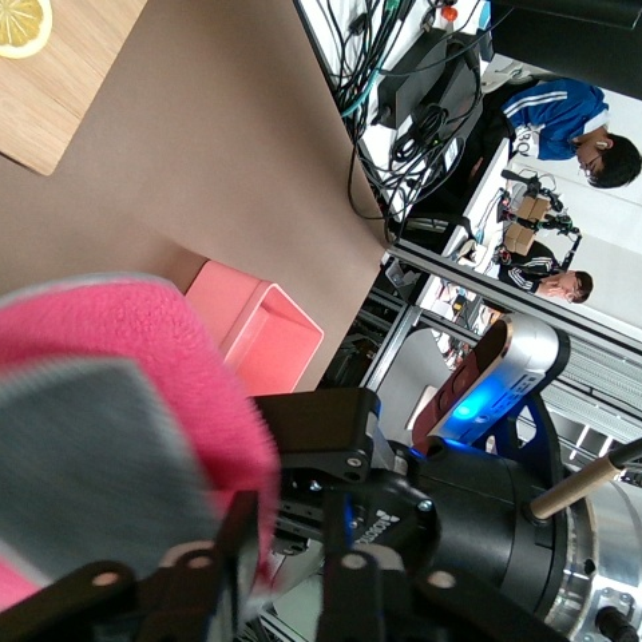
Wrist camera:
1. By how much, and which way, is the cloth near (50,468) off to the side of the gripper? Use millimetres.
left: 77
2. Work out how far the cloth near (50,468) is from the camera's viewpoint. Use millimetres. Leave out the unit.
164
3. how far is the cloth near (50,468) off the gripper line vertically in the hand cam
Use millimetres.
up: 17
